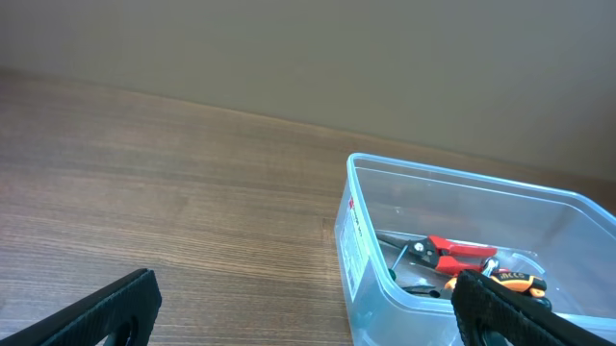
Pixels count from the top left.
Q1. What lateral correction lines the TCP up with the container at (411, 200)? (Unit: centimeters) Round it.
A1. Right by 12 cm

Q2. how far left or right do the fingers have to go to be in line with the pliers at (433, 251)
(Unit: centimeters) Round it.
A2. Right by 15 cm

Q3. Ignoring left-right and up-down, how far ahead of the fingers along the tool axis is the container at (411, 200)? (Unit: centimeters) Round it.
A3. 25 cm

Q4. What depth would a depth sensor at the camera report for the pliers at (433, 251)? (Unit: centimeters) Round it.
A4. 36 cm

